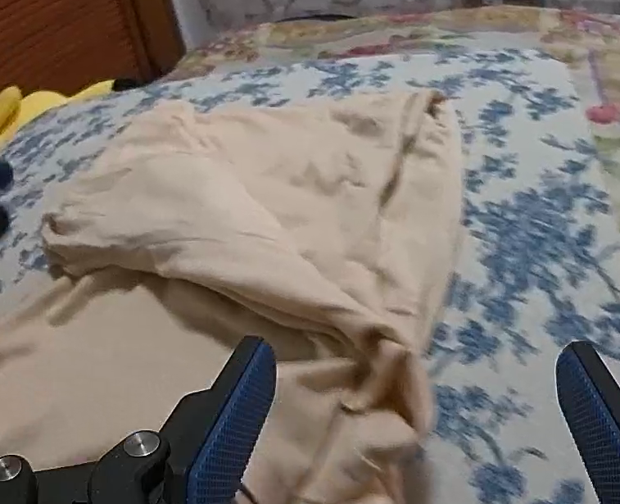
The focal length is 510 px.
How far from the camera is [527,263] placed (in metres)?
0.230

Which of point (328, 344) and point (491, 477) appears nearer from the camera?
point (491, 477)

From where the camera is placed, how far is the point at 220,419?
0.091m

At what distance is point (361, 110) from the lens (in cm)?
35.8

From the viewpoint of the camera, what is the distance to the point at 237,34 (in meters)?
1.532

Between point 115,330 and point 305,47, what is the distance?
1.312 meters

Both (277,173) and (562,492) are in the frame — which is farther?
(277,173)

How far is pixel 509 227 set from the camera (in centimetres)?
25.2

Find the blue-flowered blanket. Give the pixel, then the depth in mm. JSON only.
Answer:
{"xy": [535, 243], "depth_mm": 238}

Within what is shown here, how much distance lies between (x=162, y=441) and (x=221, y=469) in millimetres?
12

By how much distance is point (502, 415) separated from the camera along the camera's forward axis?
0.177 m

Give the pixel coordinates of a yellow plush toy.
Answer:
(19,116)

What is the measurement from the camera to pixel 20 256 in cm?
36.1

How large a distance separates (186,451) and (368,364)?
4.13 inches

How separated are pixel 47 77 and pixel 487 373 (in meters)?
1.317

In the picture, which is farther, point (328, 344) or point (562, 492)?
point (328, 344)

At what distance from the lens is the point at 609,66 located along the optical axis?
94.5 centimetres

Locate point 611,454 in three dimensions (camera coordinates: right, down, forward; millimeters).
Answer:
(52, 38, 74)

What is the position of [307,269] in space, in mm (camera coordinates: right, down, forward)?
(-1, 7, 208)
